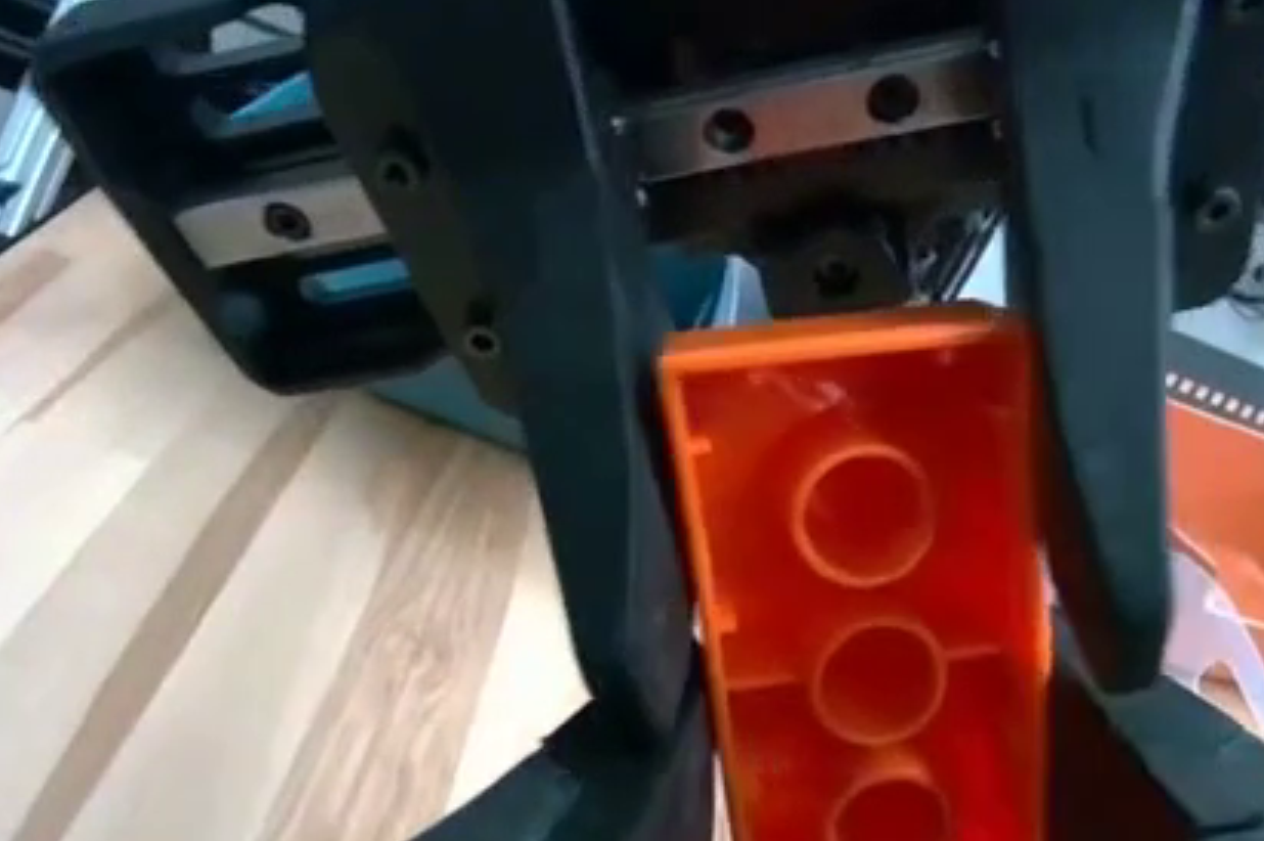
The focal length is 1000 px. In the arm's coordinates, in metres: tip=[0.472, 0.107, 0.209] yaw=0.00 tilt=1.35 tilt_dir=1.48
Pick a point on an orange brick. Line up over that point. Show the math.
Orange brick: pixel (863, 661)
Spot straight below the gripper: (838, 665)
Offset right in the picture ~ -0.004 m
Offset up in the picture ~ -0.013 m
Picture right, in the arm's axes = (cos(yaw), sin(yaw)) = (cos(0.00), sin(0.00)) = (1.000, 0.000)
Picture up, in the arm's axes = (-sin(yaw), cos(yaw)) = (0.000, 1.000)
Move = offset right * picture right + offset up * picture up = -0.004 * (1.000, 0.000) + (-0.013) * (0.000, 1.000) = (-0.004, -0.013) m
New position = tip + move = (0.472, 0.107) + (-0.004, -0.013) = (0.468, 0.094) m
Distance to move = sqrt((-0.004)**2 + (-0.013)**2) = 0.014 m
Already lined up (within 0.02 m)? 0.014 < 0.02, so yes
